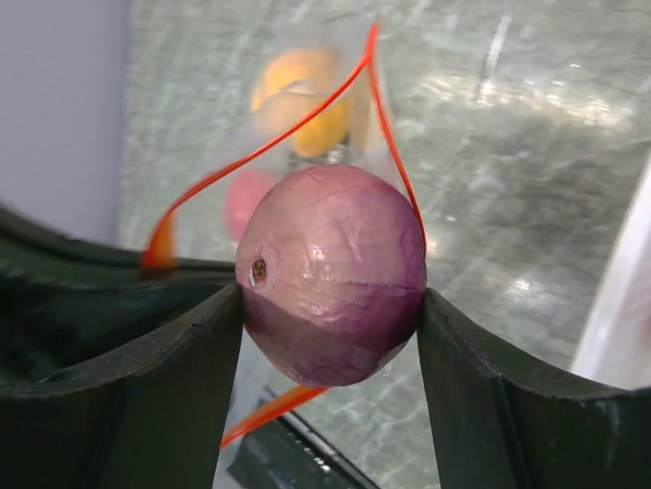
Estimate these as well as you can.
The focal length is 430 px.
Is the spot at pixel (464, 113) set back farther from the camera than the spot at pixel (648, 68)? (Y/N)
Y
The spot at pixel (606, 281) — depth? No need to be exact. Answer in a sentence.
From the lens, the spot at pixel (606, 281) is about 174 millimeters away.
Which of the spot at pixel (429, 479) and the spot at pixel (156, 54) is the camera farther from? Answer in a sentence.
Of the spot at pixel (429, 479) and the spot at pixel (156, 54), the one farther from the camera is the spot at pixel (156, 54).
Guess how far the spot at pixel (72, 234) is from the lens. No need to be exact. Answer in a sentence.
The distance between the lens and the spot at pixel (72, 234) is 668 millimeters.
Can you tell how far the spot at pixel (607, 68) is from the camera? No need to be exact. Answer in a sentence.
Seen from the camera, the spot at pixel (607, 68) lies at a depth of 235 millimeters.
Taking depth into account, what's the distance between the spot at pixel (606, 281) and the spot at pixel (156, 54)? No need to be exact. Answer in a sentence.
The Euclidean distance from the spot at pixel (606, 281) to the spot at pixel (156, 54) measures 560 millimeters.
